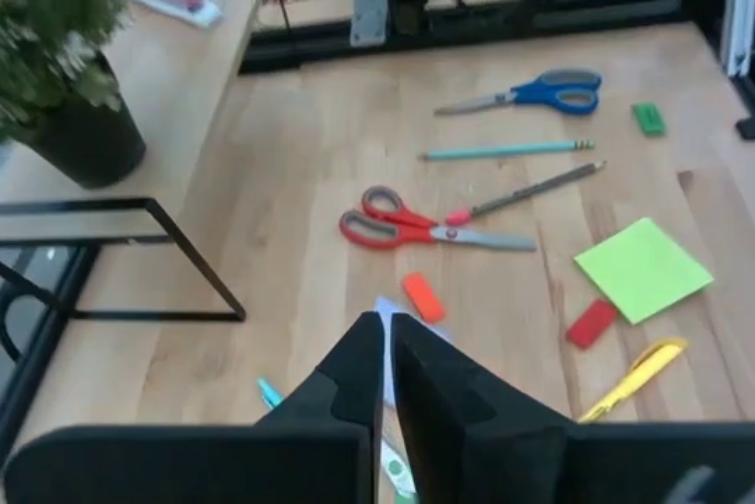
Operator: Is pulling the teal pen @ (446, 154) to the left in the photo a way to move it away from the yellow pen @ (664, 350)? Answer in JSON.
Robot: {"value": "yes"}
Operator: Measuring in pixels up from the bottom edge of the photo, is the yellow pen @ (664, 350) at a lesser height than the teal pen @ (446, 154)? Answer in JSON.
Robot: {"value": "yes"}
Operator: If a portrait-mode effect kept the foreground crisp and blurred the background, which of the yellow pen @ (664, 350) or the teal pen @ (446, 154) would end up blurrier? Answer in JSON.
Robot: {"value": "the teal pen"}
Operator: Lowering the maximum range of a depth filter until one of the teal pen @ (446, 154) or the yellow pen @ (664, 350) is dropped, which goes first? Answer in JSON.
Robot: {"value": "the teal pen"}
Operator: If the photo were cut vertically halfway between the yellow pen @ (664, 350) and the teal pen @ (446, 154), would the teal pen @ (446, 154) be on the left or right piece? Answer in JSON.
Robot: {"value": "left"}
